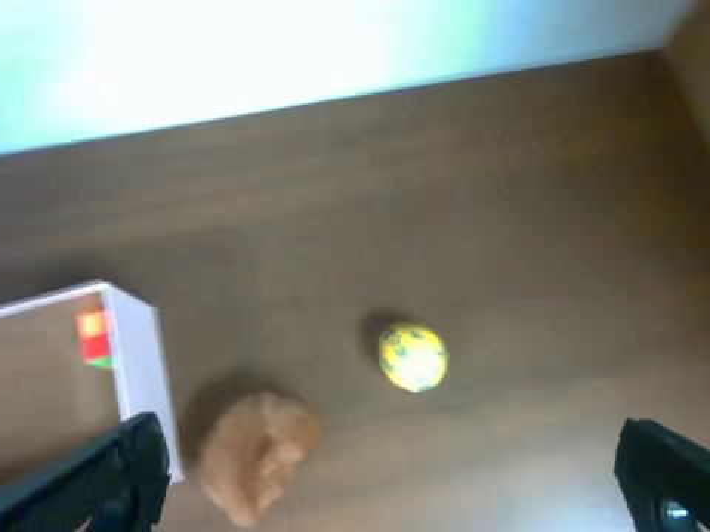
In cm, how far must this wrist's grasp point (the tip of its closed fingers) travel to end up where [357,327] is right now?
44.8

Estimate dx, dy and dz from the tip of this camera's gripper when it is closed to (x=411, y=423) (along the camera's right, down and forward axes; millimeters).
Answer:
(53, 133, 412)

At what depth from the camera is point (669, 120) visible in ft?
2.03

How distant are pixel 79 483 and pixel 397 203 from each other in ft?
1.76

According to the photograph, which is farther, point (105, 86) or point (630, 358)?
point (105, 86)

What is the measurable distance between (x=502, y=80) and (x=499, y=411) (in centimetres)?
44.1

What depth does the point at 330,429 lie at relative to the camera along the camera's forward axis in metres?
0.51

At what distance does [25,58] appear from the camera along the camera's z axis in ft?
1.63

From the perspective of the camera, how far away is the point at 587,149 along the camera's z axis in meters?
0.61

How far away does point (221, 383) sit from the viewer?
52.7 centimetres

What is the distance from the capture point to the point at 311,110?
2.090 ft

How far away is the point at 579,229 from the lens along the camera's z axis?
1.872 feet

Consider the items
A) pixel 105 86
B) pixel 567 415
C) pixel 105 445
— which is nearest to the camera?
pixel 105 445

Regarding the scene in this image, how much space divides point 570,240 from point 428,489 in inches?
13.08

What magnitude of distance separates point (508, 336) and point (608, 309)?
0.13 metres

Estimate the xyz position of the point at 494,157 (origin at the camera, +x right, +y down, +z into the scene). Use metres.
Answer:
(0.182, -0.141, 0.607)

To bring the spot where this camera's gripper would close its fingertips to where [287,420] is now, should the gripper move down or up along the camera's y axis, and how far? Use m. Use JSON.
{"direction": "down", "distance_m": 0.108}

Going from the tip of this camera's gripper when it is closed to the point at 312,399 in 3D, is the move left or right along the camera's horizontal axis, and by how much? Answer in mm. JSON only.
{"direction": "left", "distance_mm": 52}

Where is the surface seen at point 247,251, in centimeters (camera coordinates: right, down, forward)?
(-12.4, -1.6, 57.5)

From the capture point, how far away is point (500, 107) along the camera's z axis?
0.63 metres

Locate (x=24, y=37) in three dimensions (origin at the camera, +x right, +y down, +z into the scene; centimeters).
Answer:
(-30.9, -21.5, 47.7)

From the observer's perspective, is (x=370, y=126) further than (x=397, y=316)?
Yes

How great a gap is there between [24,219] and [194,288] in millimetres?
225

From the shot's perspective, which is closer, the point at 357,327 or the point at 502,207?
the point at 357,327

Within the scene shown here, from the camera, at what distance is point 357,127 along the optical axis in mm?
627

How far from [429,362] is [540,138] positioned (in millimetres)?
349

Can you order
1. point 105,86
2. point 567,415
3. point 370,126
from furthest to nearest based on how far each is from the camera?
point 370,126
point 105,86
point 567,415
